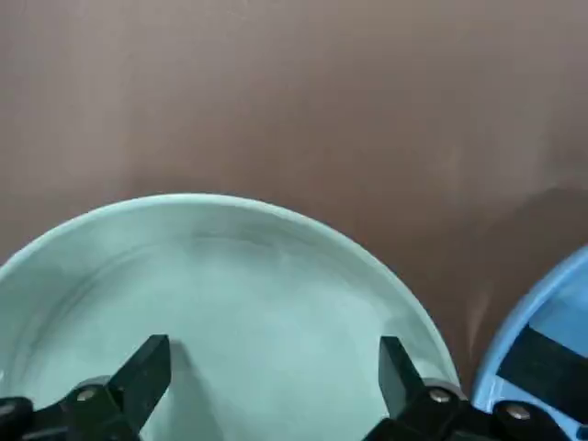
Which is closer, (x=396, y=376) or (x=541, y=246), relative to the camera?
(x=396, y=376)

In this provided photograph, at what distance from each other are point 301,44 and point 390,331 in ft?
0.384

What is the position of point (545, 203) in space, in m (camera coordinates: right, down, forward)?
(0.107, -0.009, 0.151)

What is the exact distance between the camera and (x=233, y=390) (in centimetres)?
15.0

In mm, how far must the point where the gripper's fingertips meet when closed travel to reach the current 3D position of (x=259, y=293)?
30

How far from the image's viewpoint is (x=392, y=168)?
0.148 m

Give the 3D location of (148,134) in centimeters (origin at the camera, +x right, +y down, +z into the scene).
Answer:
(-6.0, -3.7, 14.4)

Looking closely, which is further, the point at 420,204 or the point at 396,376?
the point at 420,204

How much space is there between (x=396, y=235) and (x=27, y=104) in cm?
16.0

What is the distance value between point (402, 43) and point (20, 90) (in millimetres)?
152

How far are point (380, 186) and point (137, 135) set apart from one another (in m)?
0.102

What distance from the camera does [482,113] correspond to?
0.145m

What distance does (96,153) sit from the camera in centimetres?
14.5

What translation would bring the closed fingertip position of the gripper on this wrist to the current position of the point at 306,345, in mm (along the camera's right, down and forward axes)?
(13, -2, -12)

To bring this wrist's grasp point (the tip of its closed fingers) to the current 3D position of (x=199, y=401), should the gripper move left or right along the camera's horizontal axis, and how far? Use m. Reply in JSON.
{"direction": "left", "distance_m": 0.033}

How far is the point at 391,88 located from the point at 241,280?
97 millimetres

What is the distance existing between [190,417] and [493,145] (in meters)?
0.172

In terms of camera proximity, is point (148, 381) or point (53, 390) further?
point (53, 390)

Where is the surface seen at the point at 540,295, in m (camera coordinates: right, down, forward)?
(0.094, 0.027, 0.135)

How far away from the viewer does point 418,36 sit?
0.139 meters

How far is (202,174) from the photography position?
0.147m

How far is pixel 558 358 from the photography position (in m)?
0.151

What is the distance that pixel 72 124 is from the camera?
0.142m

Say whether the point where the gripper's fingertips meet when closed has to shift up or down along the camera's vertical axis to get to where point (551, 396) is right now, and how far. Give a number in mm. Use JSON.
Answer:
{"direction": "down", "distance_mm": 23}

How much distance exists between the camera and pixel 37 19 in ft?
0.446
